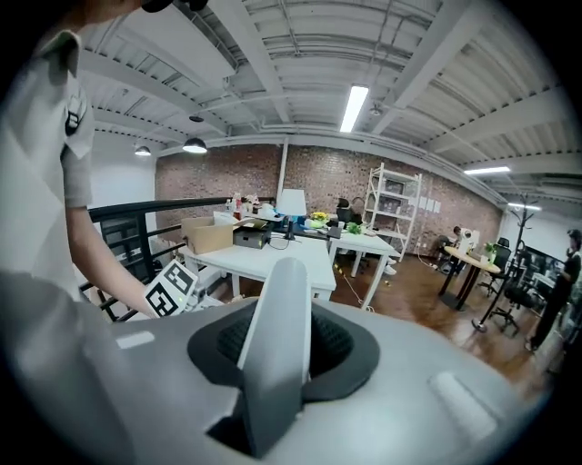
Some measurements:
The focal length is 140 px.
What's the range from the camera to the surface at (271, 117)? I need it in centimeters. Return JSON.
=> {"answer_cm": 279.4}
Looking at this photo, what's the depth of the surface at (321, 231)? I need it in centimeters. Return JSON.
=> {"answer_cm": 133.0}
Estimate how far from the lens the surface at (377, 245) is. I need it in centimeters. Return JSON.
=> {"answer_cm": 112.1}
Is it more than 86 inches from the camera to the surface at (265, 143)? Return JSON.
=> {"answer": true}
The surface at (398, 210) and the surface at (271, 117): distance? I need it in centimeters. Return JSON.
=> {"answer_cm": 370.9}
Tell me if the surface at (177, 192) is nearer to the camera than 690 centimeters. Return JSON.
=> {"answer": true}
